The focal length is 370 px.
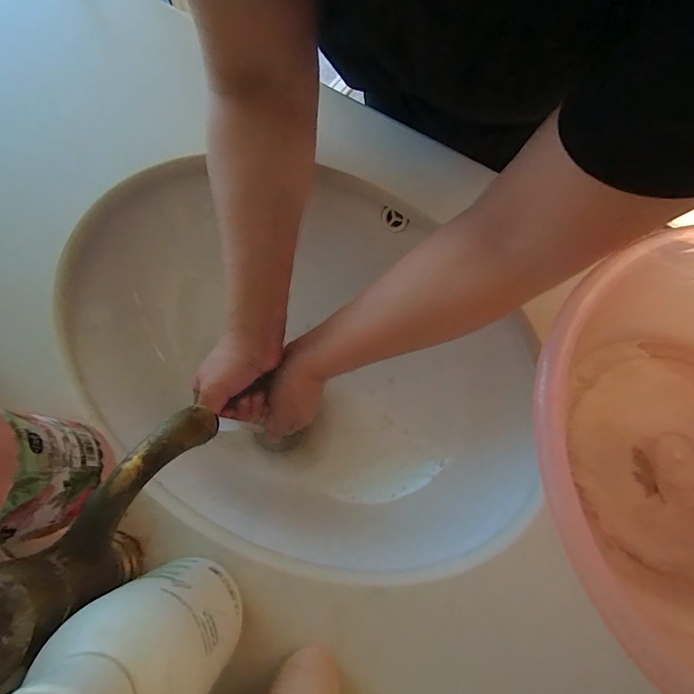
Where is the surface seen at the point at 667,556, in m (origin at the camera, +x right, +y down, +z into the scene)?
(0.235, 0.154, 0.271)

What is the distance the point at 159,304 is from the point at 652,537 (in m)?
0.504

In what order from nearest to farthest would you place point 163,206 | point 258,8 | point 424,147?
point 258,8 → point 424,147 → point 163,206

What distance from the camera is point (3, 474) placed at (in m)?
0.194

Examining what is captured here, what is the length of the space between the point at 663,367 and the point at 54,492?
1.540 feet

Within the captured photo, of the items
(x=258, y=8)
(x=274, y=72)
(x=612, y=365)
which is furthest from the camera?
(x=612, y=365)

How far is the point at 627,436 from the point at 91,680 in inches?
14.34

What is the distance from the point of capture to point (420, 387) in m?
0.448

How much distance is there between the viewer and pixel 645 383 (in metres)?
0.314

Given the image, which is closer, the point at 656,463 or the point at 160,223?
the point at 656,463

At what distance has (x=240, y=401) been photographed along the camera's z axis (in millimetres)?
354

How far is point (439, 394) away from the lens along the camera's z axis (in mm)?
436

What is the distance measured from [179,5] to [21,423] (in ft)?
3.131

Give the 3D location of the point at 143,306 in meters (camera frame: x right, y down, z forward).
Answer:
(-0.227, -0.045, 0.412)

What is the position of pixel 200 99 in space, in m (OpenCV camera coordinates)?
(-0.344, -0.581, 0.868)

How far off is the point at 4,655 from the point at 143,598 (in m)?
0.056

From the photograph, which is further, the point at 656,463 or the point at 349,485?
the point at 349,485

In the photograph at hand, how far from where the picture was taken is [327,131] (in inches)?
14.71

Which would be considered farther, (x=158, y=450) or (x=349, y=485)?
(x=349, y=485)

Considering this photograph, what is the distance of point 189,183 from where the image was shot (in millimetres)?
428

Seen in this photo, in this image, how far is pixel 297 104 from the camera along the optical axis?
0.308 metres

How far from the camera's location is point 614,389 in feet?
1.026

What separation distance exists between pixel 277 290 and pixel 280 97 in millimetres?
154
